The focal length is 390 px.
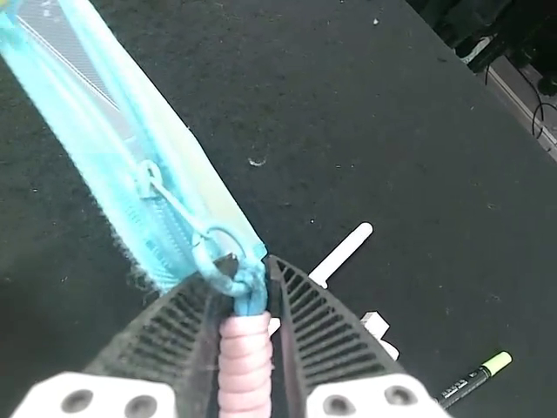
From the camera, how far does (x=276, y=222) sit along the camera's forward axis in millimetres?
324

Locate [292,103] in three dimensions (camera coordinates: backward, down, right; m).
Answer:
(-0.360, -0.091, 0.018)

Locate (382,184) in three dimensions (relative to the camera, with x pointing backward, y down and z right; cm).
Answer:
(-35.4, -1.7, 9.7)

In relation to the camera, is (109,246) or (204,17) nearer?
(109,246)

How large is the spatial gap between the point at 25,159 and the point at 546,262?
0.450 metres

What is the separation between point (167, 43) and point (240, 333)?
0.310 metres

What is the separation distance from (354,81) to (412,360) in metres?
0.252

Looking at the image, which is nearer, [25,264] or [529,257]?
[25,264]

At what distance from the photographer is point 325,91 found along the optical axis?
1.215 feet

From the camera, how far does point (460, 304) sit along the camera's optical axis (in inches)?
13.25

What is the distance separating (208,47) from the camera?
1.181ft

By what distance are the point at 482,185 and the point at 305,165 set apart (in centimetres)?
17.1

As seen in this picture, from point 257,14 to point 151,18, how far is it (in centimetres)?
9.8

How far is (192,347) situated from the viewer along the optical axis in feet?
0.294

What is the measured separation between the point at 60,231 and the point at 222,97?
0.169 m

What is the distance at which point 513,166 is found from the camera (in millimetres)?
386

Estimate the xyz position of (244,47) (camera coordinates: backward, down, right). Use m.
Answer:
(-0.367, -0.145, -0.027)

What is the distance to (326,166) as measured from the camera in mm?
347

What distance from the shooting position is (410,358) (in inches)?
12.40

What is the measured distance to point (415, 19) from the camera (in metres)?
0.419
